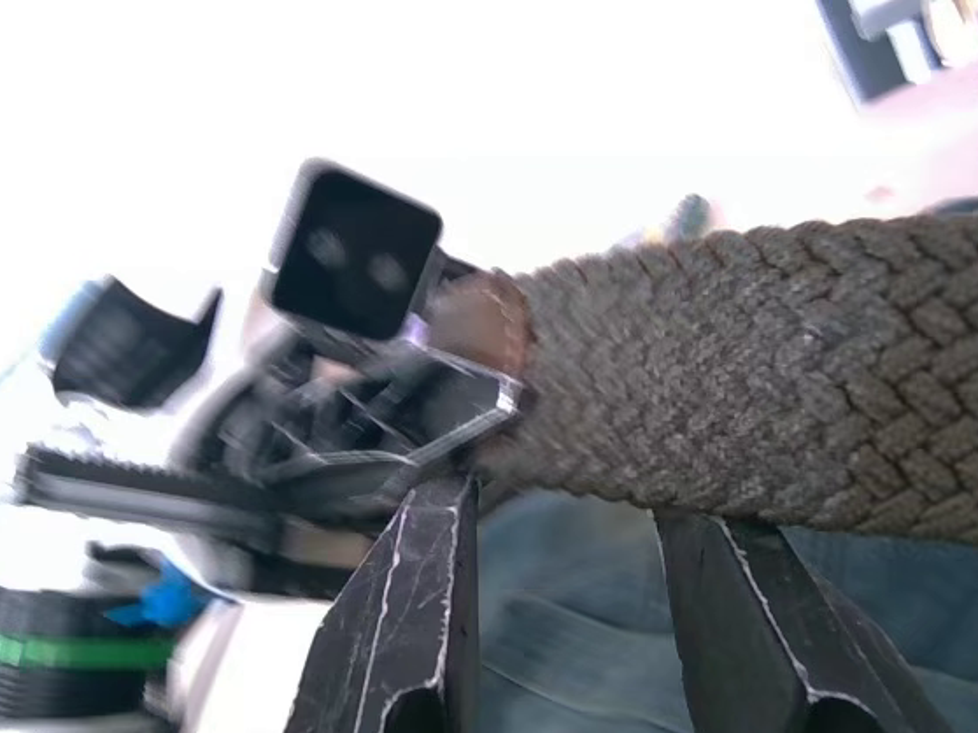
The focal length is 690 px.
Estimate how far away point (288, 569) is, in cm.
15.1
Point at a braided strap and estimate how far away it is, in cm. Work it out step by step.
Position in the image: (877, 377)
Edges: (786, 230), (786, 523)
Span in pixels = 523 - 230 = 293 px
Real span ≈ 3.2 cm
Depth = focal length × real span / span in pixels = 690 × 3.2 / 293 = 7.5 cm
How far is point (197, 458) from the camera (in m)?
0.161
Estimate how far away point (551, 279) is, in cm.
9.2
